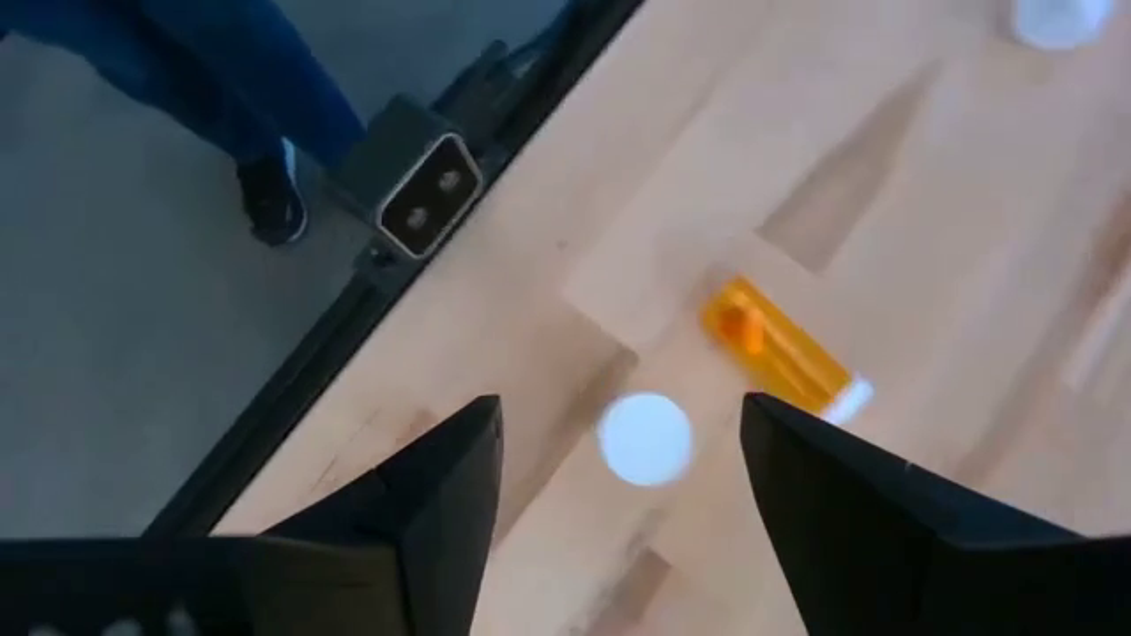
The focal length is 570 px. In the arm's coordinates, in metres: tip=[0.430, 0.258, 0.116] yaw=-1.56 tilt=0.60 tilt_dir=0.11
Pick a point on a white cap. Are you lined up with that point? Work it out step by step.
White cap: at (645, 433)
Where the gripper would land if lowered vertically: (627, 429)
Gap right in the image ≈ 0.006 m
Gap up in the image ≈ -0.001 m
Image right, in the arm's axes = (cos(yaw), sin(yaw)) = (cos(-1.56), sin(-1.56)) = (0.011, -1.000)
Image up, in the arm's axes = (-sin(yaw), cos(yaw)) = (1.000, 0.011)
Move = gap right · image right + gap up · image up = 0.006 · (0.011, -1.000) + (-0.001) · (1.000, 0.011) = (-0.001, -0.006) m
Target = tip + move = (0.430, 0.258) + (-0.001, -0.006) = (0.429, 0.252) m
Distance to move = √((-0.001)² + (-0.006)²) = 0.006 m
Lined up (within 0.02 m)? 0.006 < 0.02, so yes
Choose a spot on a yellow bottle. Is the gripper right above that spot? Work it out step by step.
Yellow bottle: at (799, 373)
Where the gripper would land if lowered vertically: (627, 429)
Gap right in the image ≈ 0.064 m
Gap up in the image ≈ 0.022 m
Image right, in the arm's axes = (cos(yaw), sin(yaw)) = (cos(-1.56), sin(-1.56)) = (0.011, -1.000)
Image up, in the arm's axes = (-sin(yaw), cos(yaw)) = (1.000, 0.011)
Move = gap right · image right + gap up · image up = 0.064 · (0.011, -1.000) + 0.022 · (1.000, 0.011) = (0.023, -0.064) m
Target = tip + move = (0.430, 0.258) + (0.023, -0.064) = (0.453, 0.194) m
Distance to move = √(0.023² + (-0.064)²) = 0.068 m
Lined up (within 0.02 m)? 0.068 ≥ 0.02, so no
